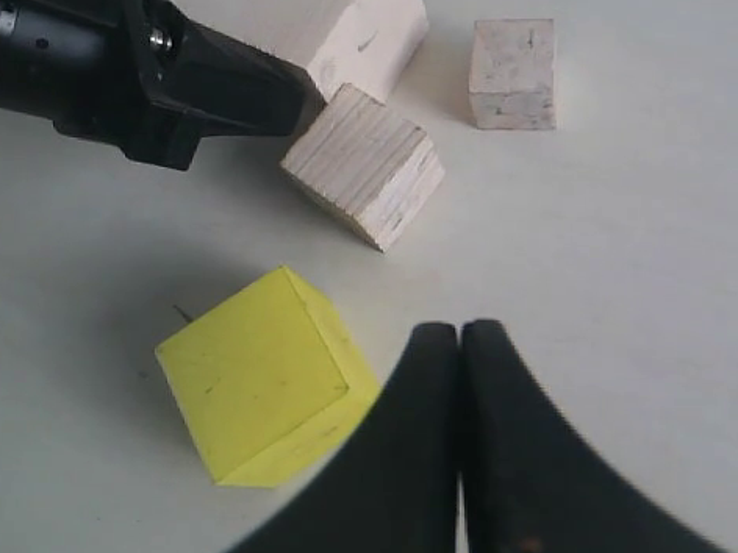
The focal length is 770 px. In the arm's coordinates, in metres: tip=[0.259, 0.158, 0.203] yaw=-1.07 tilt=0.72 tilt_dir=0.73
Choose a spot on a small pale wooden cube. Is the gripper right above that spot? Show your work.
Small pale wooden cube: at (512, 77)
Where the gripper would land: (543, 418)
Offset right in the picture ≈ -0.008 m
Offset up in the picture ≈ 0.148 m
Picture right, in the arm's axes = (cos(yaw), sin(yaw)) = (cos(-1.07), sin(-1.07)) = (0.480, -0.877)
Picture up, in the arm's axes = (-sin(yaw), cos(yaw)) = (0.877, 0.480)
Move = offset right * picture right + offset up * picture up = -0.008 * (0.480, -0.877) + 0.148 * (0.877, 0.480) = (0.126, 0.078) m
New position = tip + move = (0.259, 0.158) + (0.126, 0.078) = (0.385, 0.236) m
Length of the move = sqrt(0.126^2 + 0.078^2) = 0.148 m
Lined up (within 0.02 m)? 0.148 >= 0.02, so no
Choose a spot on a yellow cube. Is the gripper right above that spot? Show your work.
Yellow cube: at (272, 383)
Where the gripper would land: (543, 418)
Offset right in the picture ≈ -0.099 m
Offset up in the picture ≈ 0.011 m
Picture right, in the arm's axes = (cos(yaw), sin(yaw)) = (cos(-1.07), sin(-1.07)) = (0.480, -0.877)
Picture up, in the arm's axes = (-sin(yaw), cos(yaw)) = (0.877, 0.480)
Move = offset right * picture right + offset up * picture up = -0.099 * (0.480, -0.877) + 0.011 * (0.877, 0.480) = (-0.038, 0.092) m
New position = tip + move = (0.259, 0.158) + (-0.038, 0.092) = (0.221, 0.250) m
Length of the move = sqrt((-0.038)^2 + 0.092^2) = 0.100 m
Lined up (within 0.02 m)? 0.100 >= 0.02, so no
